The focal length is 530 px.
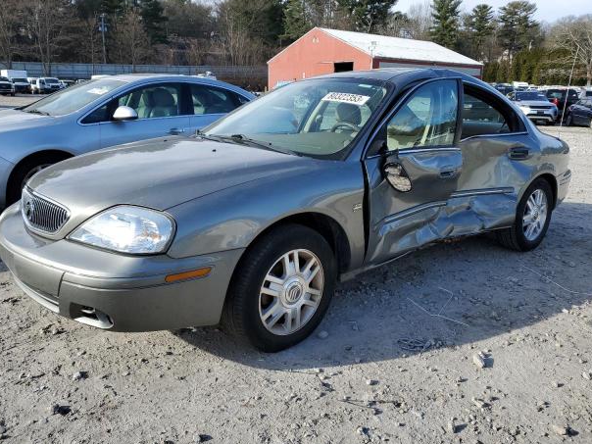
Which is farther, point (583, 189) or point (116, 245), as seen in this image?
point (583, 189)

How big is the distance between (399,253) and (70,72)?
68.5 metres

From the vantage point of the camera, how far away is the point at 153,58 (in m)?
68.9

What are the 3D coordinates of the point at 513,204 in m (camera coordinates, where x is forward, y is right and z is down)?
(4.61, 1.88, -0.15)

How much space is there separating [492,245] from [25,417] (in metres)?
4.22

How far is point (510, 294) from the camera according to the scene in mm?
4063

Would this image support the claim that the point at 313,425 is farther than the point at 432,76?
No

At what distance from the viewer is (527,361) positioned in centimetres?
312

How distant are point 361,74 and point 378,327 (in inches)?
73.9

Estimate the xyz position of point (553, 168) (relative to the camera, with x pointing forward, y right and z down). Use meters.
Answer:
(4.99, 2.41, -0.50)

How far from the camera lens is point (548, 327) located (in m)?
3.56

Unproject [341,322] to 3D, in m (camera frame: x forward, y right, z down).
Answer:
(3.46, 0.30, 0.66)

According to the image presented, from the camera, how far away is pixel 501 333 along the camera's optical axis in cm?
344

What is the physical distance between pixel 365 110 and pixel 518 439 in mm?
2115

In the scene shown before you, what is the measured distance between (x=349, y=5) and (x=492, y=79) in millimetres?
20437

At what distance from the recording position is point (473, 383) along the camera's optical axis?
2855mm

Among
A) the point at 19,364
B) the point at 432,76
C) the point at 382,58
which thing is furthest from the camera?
the point at 382,58

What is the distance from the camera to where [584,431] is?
251 centimetres

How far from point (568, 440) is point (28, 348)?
9.31 ft

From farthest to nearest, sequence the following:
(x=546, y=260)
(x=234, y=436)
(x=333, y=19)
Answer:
(x=333, y=19)
(x=546, y=260)
(x=234, y=436)

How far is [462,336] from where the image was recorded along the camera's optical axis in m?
3.36

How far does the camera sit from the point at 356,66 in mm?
38914

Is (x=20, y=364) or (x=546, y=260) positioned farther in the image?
(x=546, y=260)
